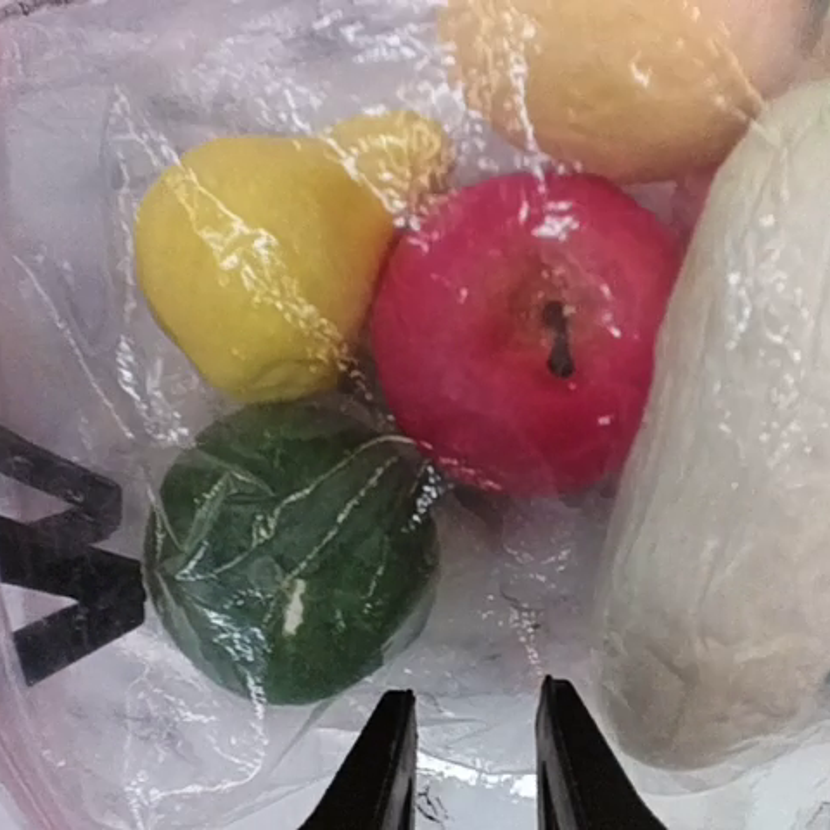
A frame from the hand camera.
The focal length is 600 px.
### Can you tell me whether the red apple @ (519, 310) is within 0.1 m of the gripper's fingertips in a straight line? Yes or no?
Yes

### From the camera's view, to reach the red apple, which way must the yellow pear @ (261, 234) travel horizontally?
Right

